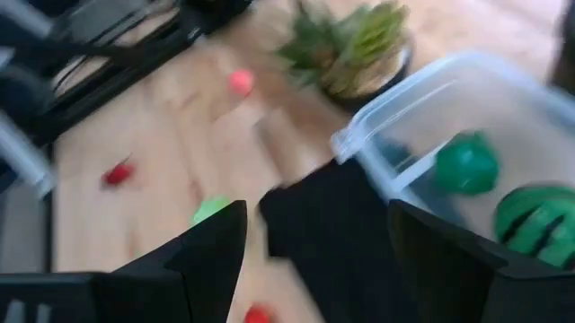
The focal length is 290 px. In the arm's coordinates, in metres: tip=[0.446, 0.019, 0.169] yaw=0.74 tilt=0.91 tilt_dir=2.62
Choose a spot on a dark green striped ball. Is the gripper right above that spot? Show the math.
Dark green striped ball: at (538, 218)
Where the gripper would land: (375, 270)
Gap right in the picture ≈ 0.107 m
Gap up in the picture ≈ 0.020 m
Picture right, in the arm's axes = (cos(yaw), sin(yaw)) = (cos(0.74), sin(0.74)) = (0.738, 0.674)
Picture up, in the arm's axes = (-sin(yaw), cos(yaw)) = (-0.674, 0.738)
Move = gap right · picture right + gap up · picture up = 0.107 · (0.738, 0.674) + 0.020 · (-0.674, 0.738) = (0.065, 0.087) m
New position = tip + move = (0.446, 0.019) + (0.065, 0.087) = (0.511, 0.106) m
Distance to move = √(0.065² + 0.087²) = 0.109 m
Lined up (within 0.02 m)? 0.109 ≥ 0.02, so no
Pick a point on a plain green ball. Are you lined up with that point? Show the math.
Plain green ball: at (467, 166)
Where the gripper would land: (375, 270)
Gap right in the picture ≈ 0.083 m
Gap up in the picture ≈ 0.070 m
Picture right, in the arm's axes = (cos(yaw), sin(yaw)) = (cos(0.74), sin(0.74)) = (0.738, 0.674)
Picture up, in the arm's axes = (-sin(yaw), cos(yaw)) = (-0.674, 0.738)
Move = gap right · picture right + gap up · picture up = 0.083 · (0.738, 0.674) + 0.070 · (-0.674, 0.738) = (0.014, 0.108) m
New position = tip + move = (0.446, 0.019) + (0.014, 0.108) = (0.460, 0.127) m
Distance to move = √(0.014² + 0.108²) = 0.109 m
Lined up (within 0.02 m)? 0.109 ≥ 0.02, so no
